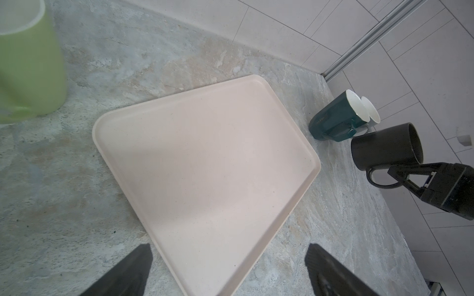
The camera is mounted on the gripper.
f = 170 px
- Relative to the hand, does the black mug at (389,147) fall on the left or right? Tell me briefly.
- That's right.
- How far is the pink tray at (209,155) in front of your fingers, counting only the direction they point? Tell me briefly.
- Around 7.4 inches forward.
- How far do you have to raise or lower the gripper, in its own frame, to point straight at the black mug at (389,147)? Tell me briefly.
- You'd move 1.6 inches down.
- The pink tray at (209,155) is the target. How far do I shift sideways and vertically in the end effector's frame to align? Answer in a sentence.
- The gripper should go 1.1 inches to the left and 1.3 inches down.
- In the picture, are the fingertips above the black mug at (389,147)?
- No.
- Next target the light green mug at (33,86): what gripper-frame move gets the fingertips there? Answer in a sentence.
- 7.1 inches to the left, 2.9 inches up and 4.2 inches forward to get there.
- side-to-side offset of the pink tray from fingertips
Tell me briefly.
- Should be 1.1 inches to the left.
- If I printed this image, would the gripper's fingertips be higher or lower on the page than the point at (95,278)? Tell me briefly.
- In the image, the gripper's fingertips appear higher than the point at (95,278).
